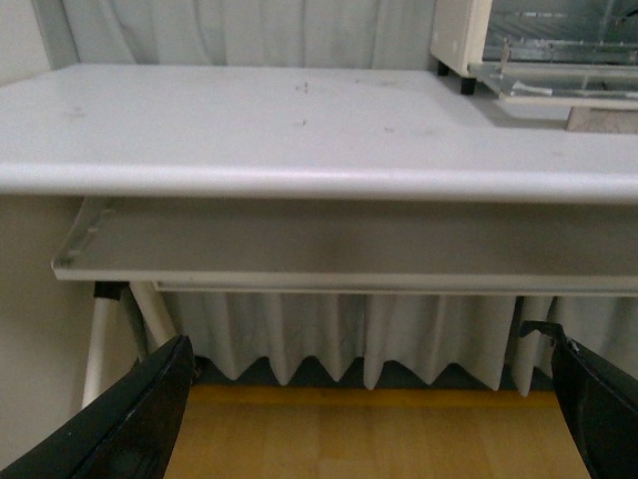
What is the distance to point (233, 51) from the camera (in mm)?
713

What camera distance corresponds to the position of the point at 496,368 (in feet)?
2.955

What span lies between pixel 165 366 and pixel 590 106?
49.6cm

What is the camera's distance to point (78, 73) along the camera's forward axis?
68.0 centimetres

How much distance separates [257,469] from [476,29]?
0.822m

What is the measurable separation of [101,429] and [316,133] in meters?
0.419

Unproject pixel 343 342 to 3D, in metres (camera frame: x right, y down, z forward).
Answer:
(0.051, 0.216, 0.925)

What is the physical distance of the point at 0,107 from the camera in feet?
1.720

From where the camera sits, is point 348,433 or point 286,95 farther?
point 348,433

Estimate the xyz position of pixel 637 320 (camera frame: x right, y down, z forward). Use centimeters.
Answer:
(60.7, 15.4, 82.7)

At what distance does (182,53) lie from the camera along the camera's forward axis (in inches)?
28.12

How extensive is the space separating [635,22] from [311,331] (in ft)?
2.490

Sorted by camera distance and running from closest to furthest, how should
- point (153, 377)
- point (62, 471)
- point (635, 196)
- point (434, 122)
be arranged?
1. point (62, 471)
2. point (153, 377)
3. point (635, 196)
4. point (434, 122)

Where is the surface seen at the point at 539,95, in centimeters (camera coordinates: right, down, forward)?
(22.6, -14.8, 45.0)

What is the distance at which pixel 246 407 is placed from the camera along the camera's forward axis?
2.993 feet

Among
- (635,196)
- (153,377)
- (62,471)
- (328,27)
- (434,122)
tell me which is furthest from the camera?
(328,27)

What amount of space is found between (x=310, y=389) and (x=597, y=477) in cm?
89.8

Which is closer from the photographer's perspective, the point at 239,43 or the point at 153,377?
the point at 153,377

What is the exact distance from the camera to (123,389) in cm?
7.9

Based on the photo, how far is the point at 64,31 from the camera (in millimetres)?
690

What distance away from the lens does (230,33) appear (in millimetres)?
699

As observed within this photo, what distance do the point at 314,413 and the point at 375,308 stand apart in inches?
10.09

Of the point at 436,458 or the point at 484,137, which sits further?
the point at 436,458
